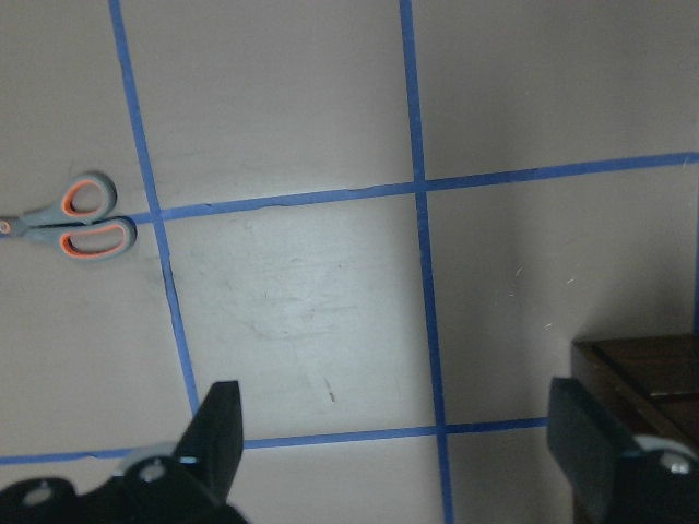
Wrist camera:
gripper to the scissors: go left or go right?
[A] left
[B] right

A

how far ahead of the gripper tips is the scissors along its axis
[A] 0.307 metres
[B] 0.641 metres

A

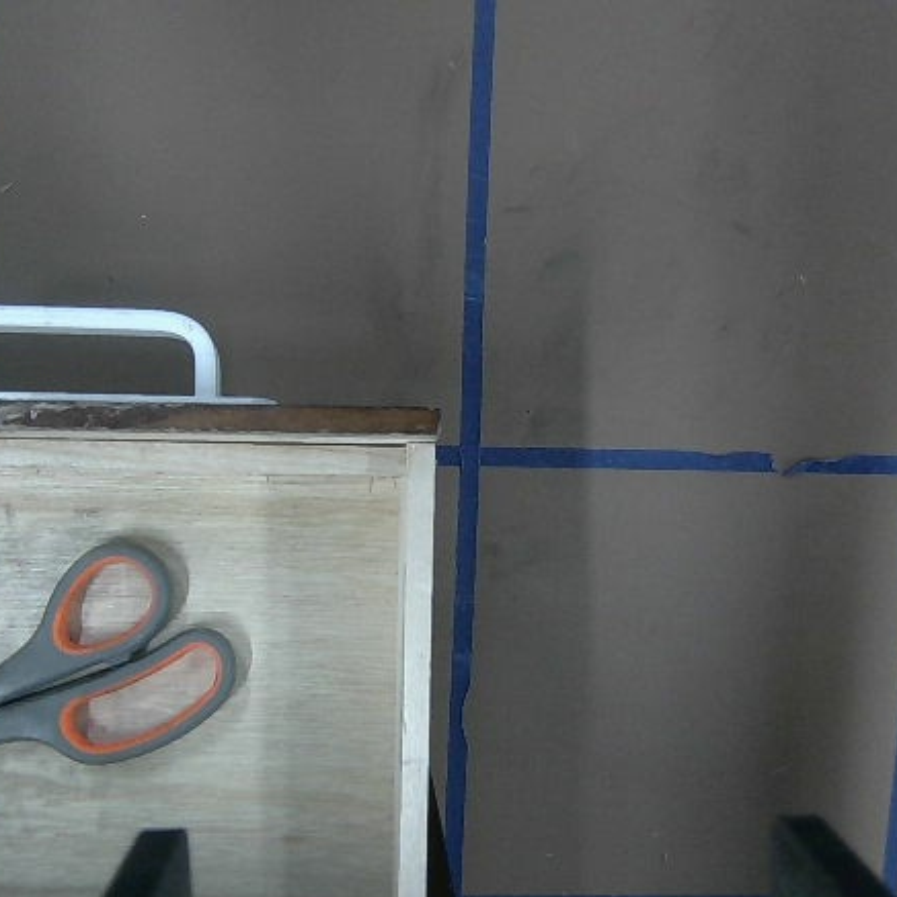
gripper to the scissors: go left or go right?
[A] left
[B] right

A

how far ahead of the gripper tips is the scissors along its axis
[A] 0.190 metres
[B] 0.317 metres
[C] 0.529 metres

A

